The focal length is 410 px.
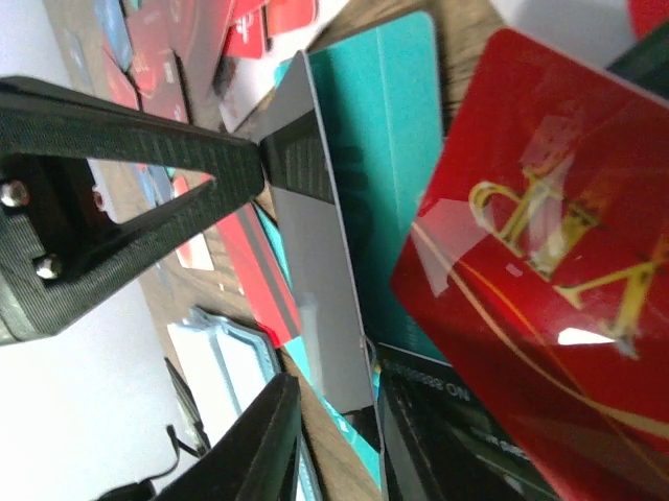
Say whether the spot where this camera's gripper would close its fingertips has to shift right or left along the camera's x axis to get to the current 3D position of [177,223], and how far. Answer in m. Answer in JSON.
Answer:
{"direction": "left", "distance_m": 0.047}

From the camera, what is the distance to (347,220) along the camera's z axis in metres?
0.098

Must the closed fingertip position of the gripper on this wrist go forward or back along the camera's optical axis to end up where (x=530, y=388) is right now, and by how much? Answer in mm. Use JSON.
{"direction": "back", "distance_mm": 31}

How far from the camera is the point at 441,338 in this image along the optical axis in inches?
3.09

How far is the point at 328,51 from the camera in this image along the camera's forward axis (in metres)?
0.085

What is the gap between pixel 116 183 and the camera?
0.481 metres

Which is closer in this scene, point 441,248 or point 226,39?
point 441,248

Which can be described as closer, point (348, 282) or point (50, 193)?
point (348, 282)

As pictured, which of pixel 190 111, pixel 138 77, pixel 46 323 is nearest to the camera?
pixel 46 323

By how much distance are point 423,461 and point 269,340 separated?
125 millimetres

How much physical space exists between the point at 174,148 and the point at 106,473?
792 mm

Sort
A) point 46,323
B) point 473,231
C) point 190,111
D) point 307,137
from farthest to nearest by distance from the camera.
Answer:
point 190,111
point 46,323
point 307,137
point 473,231

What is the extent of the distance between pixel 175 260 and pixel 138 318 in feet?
1.413

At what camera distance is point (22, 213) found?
0.101 meters

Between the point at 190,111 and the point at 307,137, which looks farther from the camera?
the point at 190,111

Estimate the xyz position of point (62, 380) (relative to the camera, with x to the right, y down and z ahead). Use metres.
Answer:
(-0.427, 0.206, 0.638)

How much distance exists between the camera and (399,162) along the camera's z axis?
3.05 inches

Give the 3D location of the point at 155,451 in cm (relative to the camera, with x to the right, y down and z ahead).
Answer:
(-32.1, 36.5, 73.2)

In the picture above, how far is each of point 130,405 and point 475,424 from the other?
760 millimetres

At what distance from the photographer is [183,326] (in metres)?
0.265

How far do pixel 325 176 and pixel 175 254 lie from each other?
25.1 cm

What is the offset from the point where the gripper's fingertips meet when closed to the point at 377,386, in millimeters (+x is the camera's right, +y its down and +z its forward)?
(10, 1, 12)

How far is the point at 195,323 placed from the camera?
26.3 cm

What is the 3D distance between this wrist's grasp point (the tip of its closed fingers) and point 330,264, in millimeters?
31

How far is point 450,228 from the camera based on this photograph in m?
0.068

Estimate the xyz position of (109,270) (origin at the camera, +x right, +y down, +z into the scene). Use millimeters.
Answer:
(-63, 6, 115)

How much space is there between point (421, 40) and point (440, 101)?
0.010 meters
